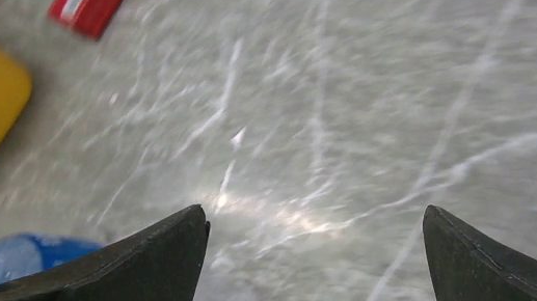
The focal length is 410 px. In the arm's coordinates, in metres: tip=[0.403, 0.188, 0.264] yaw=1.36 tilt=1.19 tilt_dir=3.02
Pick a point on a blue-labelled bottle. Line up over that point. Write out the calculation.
Blue-labelled bottle: pixel (21, 255)
Going straight down, the gripper lands at: (379, 265)
Error right in the picture ≈ -0.215 m
Error up in the picture ≈ -0.005 m (measured in the arm's xy plane; from this camera angle, the point appears above the landing spot)
Picture right, in the arm's axes = (cos(yaw), sin(yaw)) = (cos(1.36), sin(1.36)) = (0.209, 0.978)
Picture up, in the arm's axes = (-sin(yaw), cos(yaw)) = (-0.978, 0.209)
Move = error right × picture right + error up × picture up = -0.215 × (0.209, 0.978) + (-0.005) × (-0.978, 0.209) = (-0.040, -0.211) m
Target = tip + move = (0.403, 0.188) + (-0.040, -0.211) = (0.363, -0.023) m
Length of the move = √((-0.040)² + (-0.211)²) = 0.215 m
Lined up before the move (within 0.02 m)? 0.215 ≥ 0.02, so no
